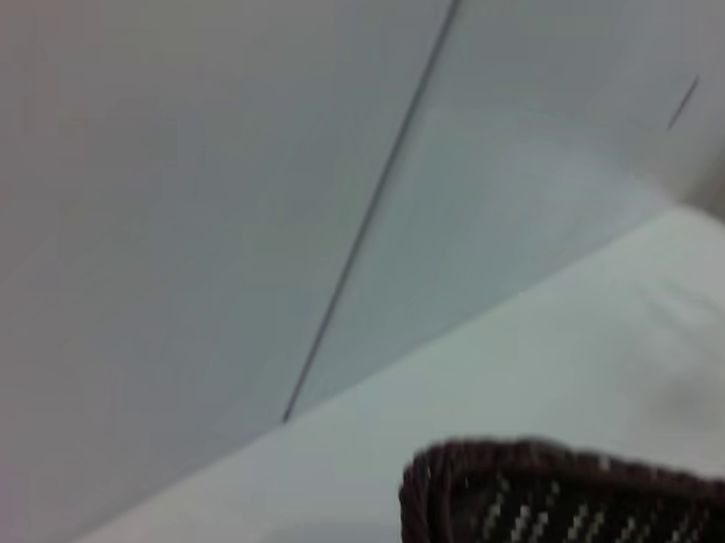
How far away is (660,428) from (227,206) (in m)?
0.400

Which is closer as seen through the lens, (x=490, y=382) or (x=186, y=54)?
(x=186, y=54)

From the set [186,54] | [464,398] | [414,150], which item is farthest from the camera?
[464,398]

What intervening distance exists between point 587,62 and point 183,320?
0.286 metres

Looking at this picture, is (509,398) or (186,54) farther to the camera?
(509,398)

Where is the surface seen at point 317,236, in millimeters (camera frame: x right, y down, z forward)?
(-20, -15, 382)

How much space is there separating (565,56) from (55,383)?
314mm

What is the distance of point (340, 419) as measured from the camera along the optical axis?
504 mm

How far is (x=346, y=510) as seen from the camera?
1.485ft

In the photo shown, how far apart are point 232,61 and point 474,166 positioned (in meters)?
0.219

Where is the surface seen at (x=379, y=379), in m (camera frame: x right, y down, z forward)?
(0.011, 0.067, 0.543)

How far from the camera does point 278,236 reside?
358mm

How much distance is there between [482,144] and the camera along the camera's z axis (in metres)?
0.459

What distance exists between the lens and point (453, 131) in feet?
1.389

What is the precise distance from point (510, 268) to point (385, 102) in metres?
0.288

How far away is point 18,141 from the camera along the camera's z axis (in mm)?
230

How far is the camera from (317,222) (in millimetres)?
374

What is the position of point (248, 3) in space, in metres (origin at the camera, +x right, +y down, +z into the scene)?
(-0.034, -0.081, 0.264)

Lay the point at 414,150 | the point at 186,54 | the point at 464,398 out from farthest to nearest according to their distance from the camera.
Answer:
the point at 464,398
the point at 414,150
the point at 186,54

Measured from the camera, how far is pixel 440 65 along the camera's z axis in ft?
1.232

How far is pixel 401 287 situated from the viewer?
490mm

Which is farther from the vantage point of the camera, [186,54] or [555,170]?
[555,170]

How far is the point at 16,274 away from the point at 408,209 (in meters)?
0.221
